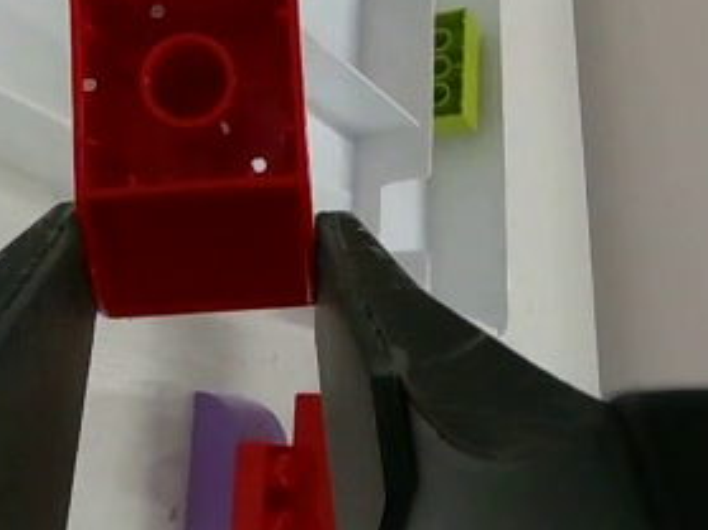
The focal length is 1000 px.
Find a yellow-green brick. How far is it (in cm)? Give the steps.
Position in the image: (455, 64)
Opposite edges: (456, 8), (456, 133)
Span in pixels = 133 - 8 = 125 px
Actual span ≈ 6.8 cm
Distance from the camera = focal length · actual span / span in pixels = 1000 · 6.8 / 125 = 54.4 cm
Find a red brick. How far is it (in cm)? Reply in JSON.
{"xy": [191, 110], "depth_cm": 14.0}
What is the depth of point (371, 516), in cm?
8.6
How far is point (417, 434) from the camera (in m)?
0.07
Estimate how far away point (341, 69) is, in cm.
38.8
